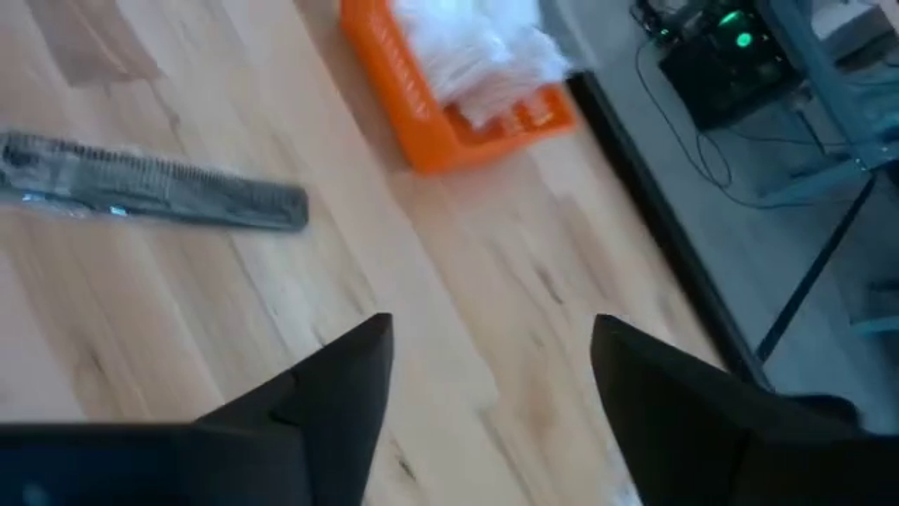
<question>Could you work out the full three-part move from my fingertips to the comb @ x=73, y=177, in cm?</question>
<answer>17.3 left; 1.8 up; 9.9 forward</answer>
